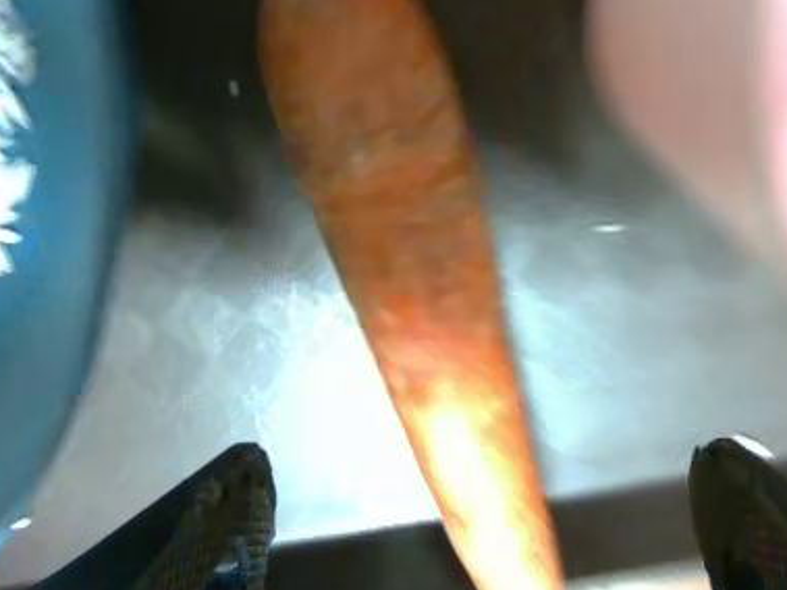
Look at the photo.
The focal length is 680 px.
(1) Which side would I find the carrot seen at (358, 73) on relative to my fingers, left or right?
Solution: left
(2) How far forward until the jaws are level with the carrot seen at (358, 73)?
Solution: 2.7 centimetres
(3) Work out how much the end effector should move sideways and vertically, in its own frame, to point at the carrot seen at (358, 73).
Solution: left: 1.7 centimetres, up: 5.1 centimetres
